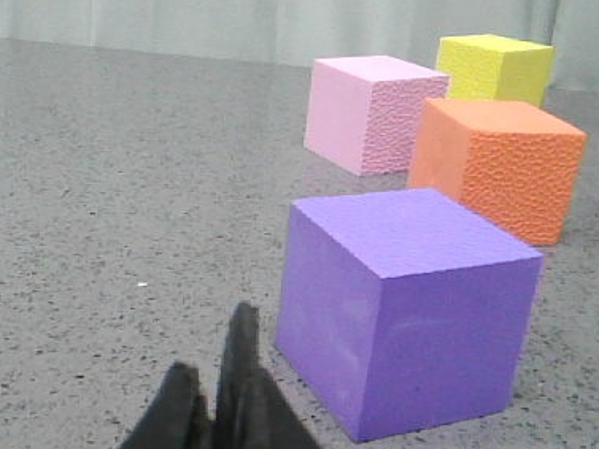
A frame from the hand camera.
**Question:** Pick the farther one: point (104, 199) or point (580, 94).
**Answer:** Point (580, 94)

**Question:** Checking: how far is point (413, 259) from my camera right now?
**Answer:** Approx. 0.24 metres

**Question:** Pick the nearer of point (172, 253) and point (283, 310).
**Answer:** Point (283, 310)

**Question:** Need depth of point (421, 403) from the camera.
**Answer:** Approx. 0.25 metres

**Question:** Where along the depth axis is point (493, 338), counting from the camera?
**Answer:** Approx. 0.26 metres

